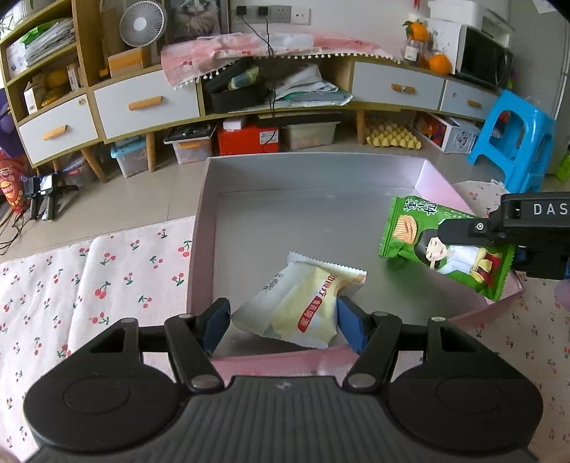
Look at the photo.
d_depth(the spot at (x=341, y=192), the spot at (x=475, y=363)):
22.9 centimetres.
depth of the spot at (x=128, y=203):
81.1 centimetres.
the spot at (x=200, y=404) range from camera:
5.0 centimetres.
distance between the spot at (x=128, y=203) and the spot at (x=200, y=404):
93.7 centimetres.
depth reading for the spot at (x=450, y=149):
108.1 centimetres.
depth of the spot at (x=73, y=173):
80.6 centimetres.
depth reading for the spot at (x=395, y=248):
20.7 centimetres.
